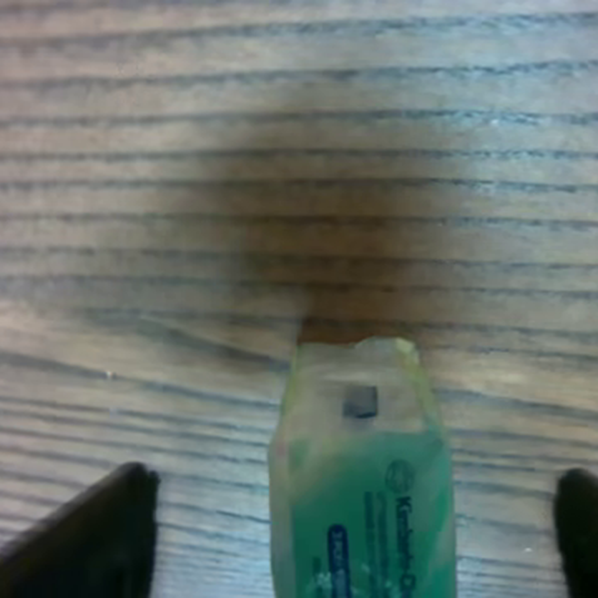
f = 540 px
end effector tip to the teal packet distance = 3 centimeters
